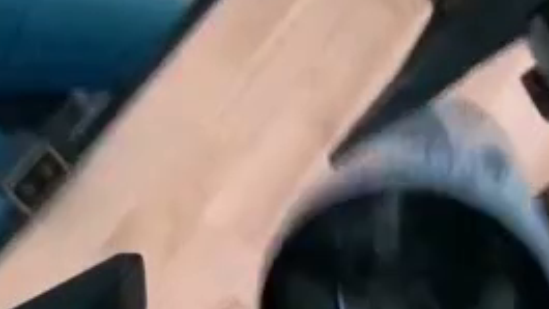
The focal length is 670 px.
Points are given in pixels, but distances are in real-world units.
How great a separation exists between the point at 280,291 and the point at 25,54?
2.496 feet

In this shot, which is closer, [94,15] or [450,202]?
[450,202]

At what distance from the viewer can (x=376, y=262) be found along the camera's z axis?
0.387ft

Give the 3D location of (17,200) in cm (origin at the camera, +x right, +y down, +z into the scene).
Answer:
(-17.7, 3.2, 47.3)

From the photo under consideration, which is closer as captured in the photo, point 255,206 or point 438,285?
point 438,285

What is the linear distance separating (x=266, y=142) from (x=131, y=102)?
0.116m

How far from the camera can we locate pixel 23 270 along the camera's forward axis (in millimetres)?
485

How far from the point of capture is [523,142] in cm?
49.7

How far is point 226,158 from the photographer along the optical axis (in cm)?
51.3

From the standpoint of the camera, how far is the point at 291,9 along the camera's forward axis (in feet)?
1.878

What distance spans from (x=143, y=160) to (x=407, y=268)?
1.374 ft

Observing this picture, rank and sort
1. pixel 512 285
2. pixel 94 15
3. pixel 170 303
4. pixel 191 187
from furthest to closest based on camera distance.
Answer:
pixel 94 15 → pixel 191 187 → pixel 170 303 → pixel 512 285

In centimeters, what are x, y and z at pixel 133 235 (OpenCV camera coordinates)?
(-10.1, 5.9, 49.1)

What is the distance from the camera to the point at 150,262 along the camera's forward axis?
1.577 ft

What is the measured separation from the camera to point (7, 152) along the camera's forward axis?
46.7cm

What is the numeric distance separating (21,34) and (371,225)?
0.770 metres

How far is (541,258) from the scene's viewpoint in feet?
0.371

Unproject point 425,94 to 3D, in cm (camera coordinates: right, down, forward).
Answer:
(4.7, -1.9, 20.5)

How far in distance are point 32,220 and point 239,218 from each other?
6.00 inches

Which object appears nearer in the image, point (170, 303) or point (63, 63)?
point (170, 303)

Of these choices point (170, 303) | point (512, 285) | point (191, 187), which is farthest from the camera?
point (191, 187)

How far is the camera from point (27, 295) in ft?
1.562

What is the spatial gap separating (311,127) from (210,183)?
8.9cm
